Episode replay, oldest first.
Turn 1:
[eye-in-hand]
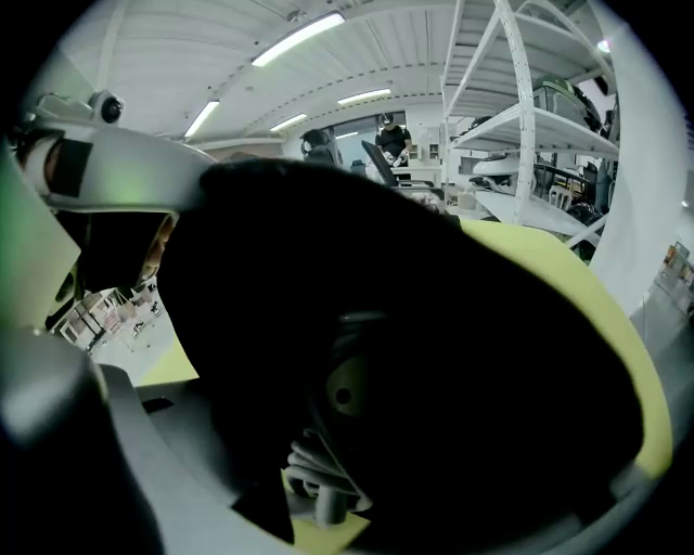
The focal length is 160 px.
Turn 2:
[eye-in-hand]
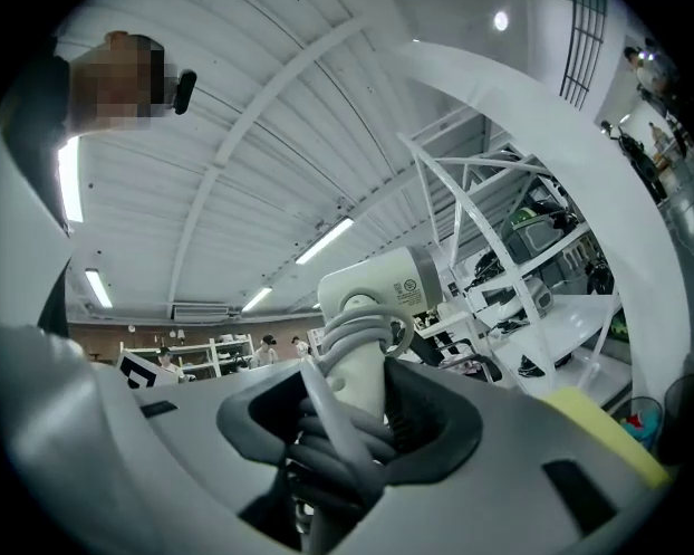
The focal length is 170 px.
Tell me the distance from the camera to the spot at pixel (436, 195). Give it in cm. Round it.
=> I'd estimate 129 cm.
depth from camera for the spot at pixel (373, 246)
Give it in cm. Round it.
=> Depth: 415 cm.
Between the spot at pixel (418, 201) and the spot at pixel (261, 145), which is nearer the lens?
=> The spot at pixel (261, 145).
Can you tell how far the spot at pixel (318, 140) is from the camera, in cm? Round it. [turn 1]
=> It's about 101 cm away.
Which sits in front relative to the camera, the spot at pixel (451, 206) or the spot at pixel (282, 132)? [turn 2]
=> The spot at pixel (282, 132) sits closer.
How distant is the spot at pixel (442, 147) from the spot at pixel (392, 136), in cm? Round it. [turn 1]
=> approx 291 cm
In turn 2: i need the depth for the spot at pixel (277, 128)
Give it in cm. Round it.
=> About 122 cm from the camera.
